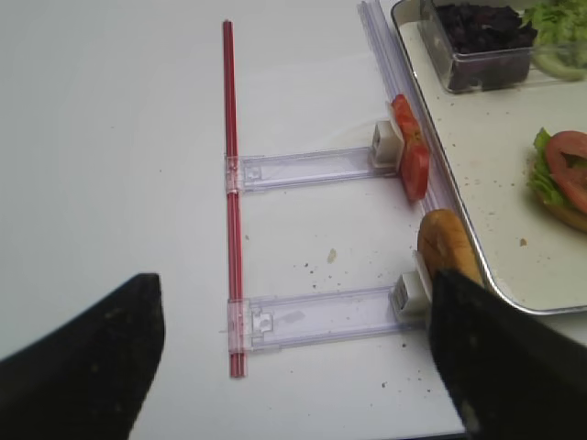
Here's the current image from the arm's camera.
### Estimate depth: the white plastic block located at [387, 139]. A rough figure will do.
Around 370 millimetres.

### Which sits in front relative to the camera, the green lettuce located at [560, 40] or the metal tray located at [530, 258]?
The metal tray.

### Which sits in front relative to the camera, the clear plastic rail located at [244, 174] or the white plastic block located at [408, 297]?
The white plastic block.

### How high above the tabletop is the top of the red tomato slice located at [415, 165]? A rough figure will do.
Around 53 millimetres.

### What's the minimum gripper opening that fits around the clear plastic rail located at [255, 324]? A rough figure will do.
Around 35 millimetres.

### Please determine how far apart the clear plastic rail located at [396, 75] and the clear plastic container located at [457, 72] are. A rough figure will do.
Around 61 millimetres.

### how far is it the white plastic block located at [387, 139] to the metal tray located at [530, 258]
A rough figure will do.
Around 143 millimetres.

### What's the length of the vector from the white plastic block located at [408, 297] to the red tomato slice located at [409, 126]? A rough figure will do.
Around 140 millimetres.

